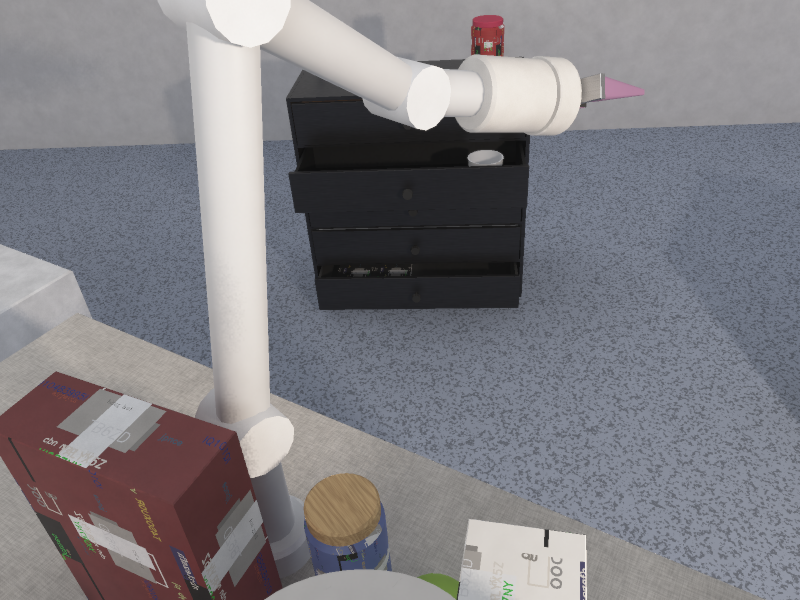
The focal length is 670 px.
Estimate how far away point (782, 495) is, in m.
1.434
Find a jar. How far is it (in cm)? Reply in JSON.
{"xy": [346, 525], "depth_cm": 47.1}
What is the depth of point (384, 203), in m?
1.737
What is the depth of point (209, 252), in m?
0.432
